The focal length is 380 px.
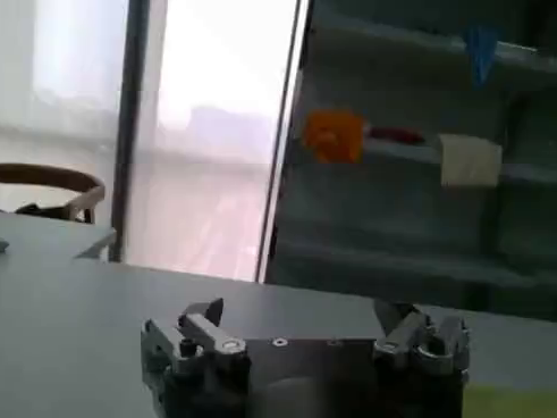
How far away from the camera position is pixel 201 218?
70.40 inches

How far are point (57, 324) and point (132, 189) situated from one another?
143.5 centimetres

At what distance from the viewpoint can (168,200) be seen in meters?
1.78

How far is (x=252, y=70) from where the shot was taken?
1679 millimetres

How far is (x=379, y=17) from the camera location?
1.51m

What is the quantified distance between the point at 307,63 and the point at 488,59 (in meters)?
0.65

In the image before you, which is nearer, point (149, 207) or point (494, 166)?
point (494, 166)

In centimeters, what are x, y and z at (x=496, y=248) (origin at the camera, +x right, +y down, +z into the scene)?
(92.3, 16.6, 157.6)

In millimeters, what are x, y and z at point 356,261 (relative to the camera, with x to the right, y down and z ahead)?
(248, 167, 1185)

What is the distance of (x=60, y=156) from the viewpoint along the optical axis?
175.8cm

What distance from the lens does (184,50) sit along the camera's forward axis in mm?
1675

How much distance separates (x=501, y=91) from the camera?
1.52 m

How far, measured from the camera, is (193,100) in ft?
5.60

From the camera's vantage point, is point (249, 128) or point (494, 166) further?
point (249, 128)

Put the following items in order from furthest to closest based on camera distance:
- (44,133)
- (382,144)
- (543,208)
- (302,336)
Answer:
(44,133)
(543,208)
(382,144)
(302,336)

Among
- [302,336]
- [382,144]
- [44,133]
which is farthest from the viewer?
[44,133]

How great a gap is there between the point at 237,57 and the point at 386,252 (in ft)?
3.50

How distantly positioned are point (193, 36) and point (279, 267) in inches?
42.71

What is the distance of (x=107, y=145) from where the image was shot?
1751 millimetres

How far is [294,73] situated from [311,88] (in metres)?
0.51

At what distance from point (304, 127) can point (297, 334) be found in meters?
0.78

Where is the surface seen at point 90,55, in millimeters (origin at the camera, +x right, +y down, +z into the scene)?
(-851, -694, 1687)

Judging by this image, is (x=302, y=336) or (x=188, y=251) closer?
(x=302, y=336)
